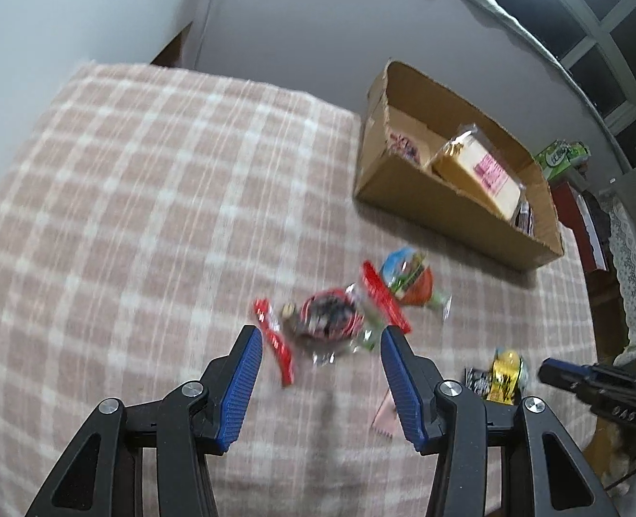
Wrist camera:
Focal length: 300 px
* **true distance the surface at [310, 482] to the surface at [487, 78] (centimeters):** 86.9
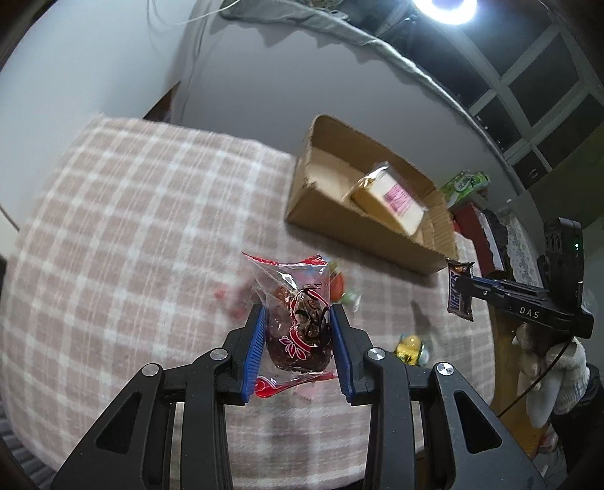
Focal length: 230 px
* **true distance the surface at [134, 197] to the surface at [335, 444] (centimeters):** 33.0
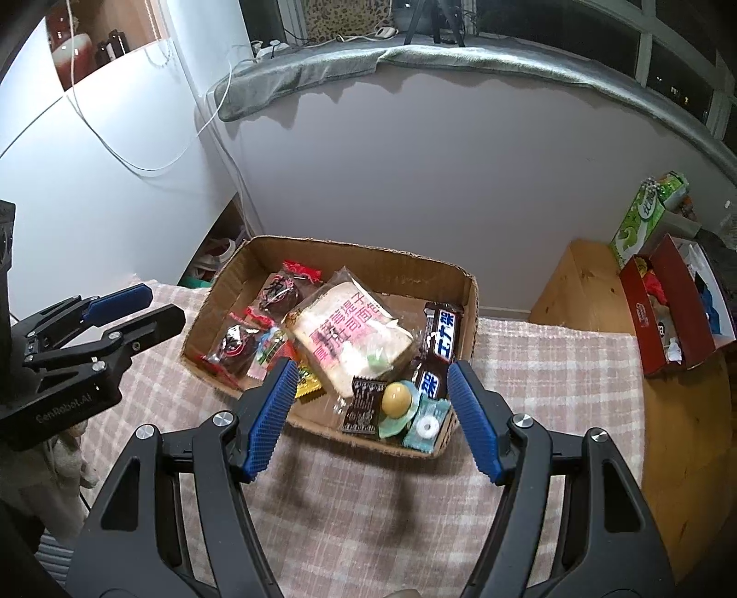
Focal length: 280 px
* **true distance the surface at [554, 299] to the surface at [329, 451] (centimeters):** 80.1
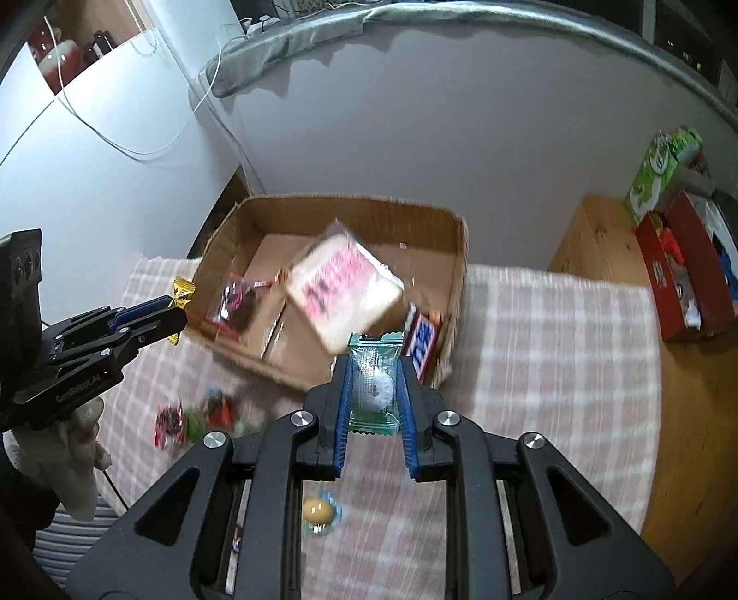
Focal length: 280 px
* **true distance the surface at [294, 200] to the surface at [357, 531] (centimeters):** 32.7
